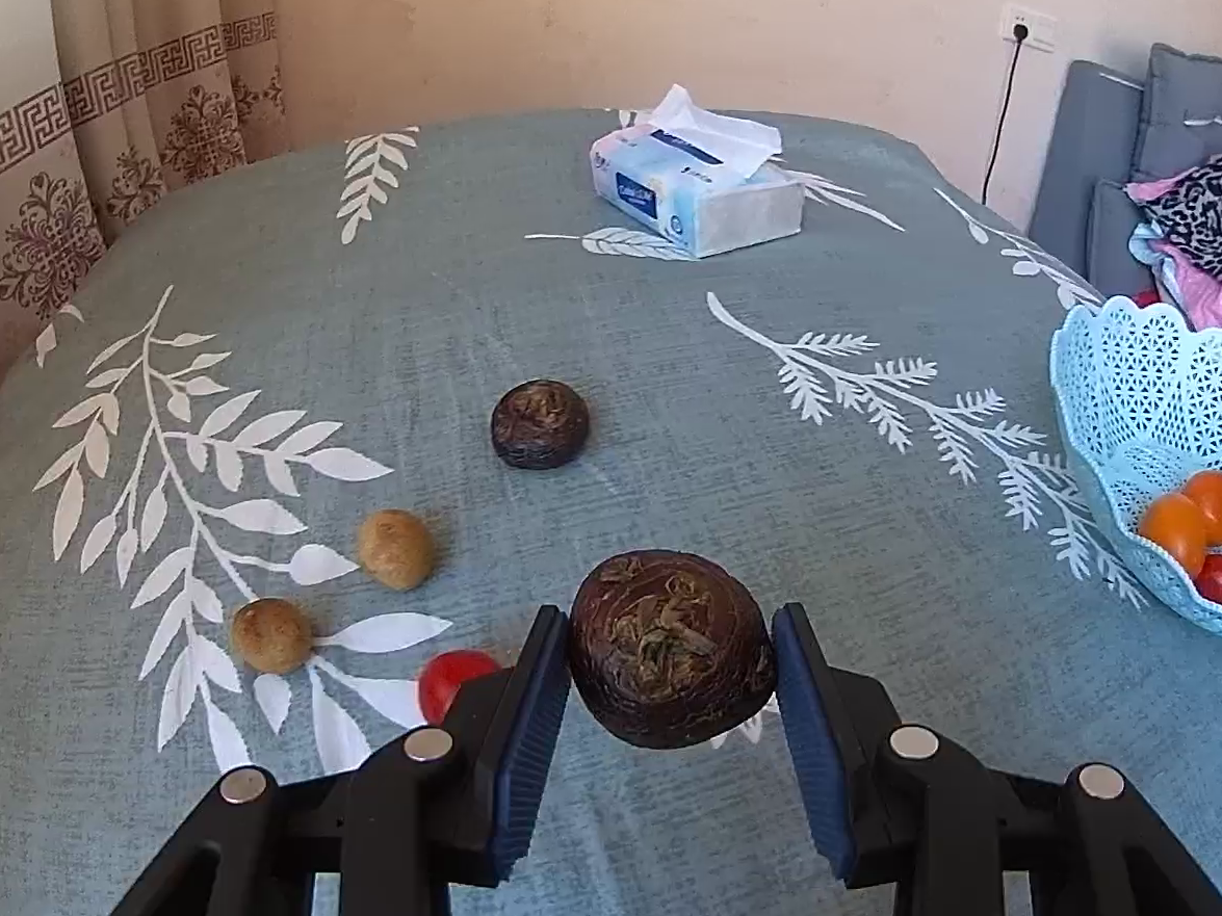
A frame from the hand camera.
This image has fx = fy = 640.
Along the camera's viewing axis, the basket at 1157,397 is 28.8 cm out.
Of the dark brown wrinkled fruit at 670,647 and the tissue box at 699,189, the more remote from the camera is the tissue box.
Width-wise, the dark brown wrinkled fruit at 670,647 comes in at 3.7 cm.
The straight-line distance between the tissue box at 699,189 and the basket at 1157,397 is 29.5 cm.
